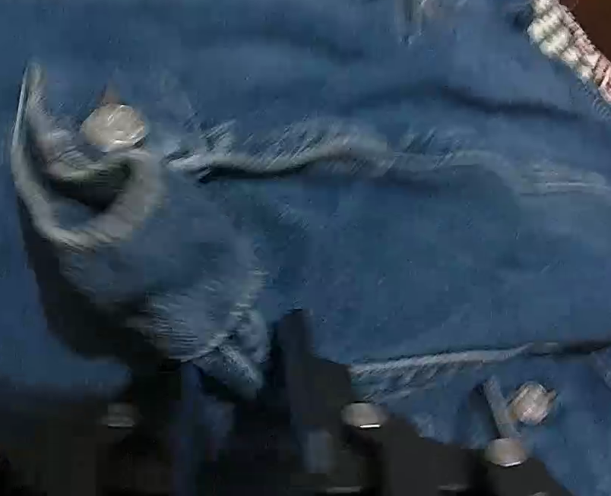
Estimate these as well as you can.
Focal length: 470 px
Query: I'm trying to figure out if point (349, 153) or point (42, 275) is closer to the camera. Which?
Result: point (42, 275)
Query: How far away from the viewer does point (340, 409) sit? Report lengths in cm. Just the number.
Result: 8.8
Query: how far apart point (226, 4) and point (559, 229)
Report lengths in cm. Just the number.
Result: 18.2
